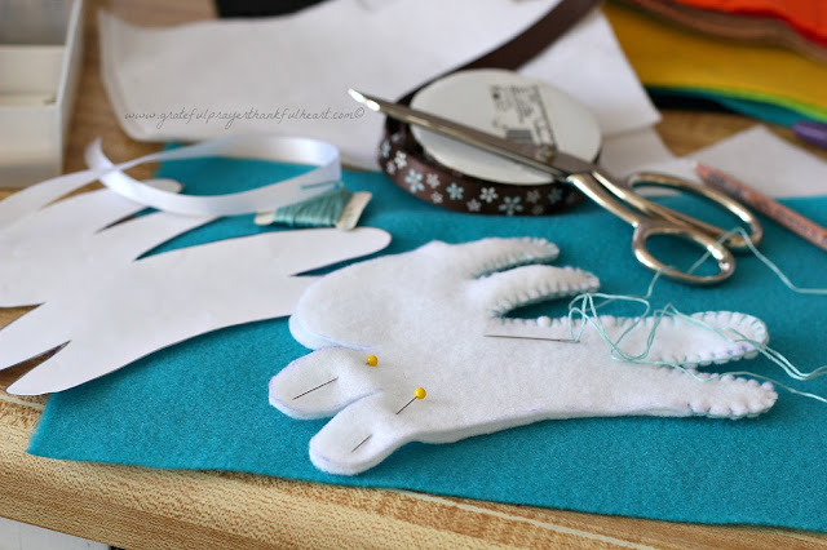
Judging by depth only, is the scissor blade located at 464,134 nearer to the viewer than the white felt hand shape located at 480,367? Write 1 for yes and 0 for no.
0
How far apart, point to point, are the white felt hand shape located at 480,367 and the scissor blade located at 464,134 in inches? Leave out the unit.
4.2
what is distance of the scissors to the camera
Use inches. Leave out the unit.
20.1
The teal thread located at 315,209 is how far from the camera in inches? Leave out the unit.
19.9
Looking at this photo, is the spot at pixel 109,460 farther from the camera than the spot at pixel 623,162? Write 1 for yes and 0 for no.
0
How far into the scene is the spot at pixel 666,138, counting from the camera in inches? Leave out the unit.
23.0
Give me the range from the camera to the spot at pixel 260,154. Use inches. Leave out the unit.
21.3
